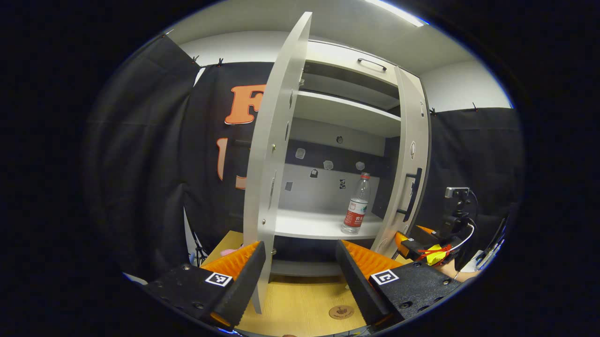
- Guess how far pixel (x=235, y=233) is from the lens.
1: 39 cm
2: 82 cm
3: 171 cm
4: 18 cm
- 2
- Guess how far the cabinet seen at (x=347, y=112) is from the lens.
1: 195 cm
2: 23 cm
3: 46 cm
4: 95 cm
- 3
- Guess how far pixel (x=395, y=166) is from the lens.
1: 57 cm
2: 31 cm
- 1
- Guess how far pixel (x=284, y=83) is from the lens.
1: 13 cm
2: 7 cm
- 1
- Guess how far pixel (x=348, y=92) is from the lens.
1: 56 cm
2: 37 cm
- 1
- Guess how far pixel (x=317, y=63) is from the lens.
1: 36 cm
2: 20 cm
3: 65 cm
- 1
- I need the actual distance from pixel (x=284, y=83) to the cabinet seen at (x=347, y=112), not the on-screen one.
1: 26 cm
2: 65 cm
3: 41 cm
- 3
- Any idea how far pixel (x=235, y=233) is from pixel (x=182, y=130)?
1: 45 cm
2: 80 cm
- 2
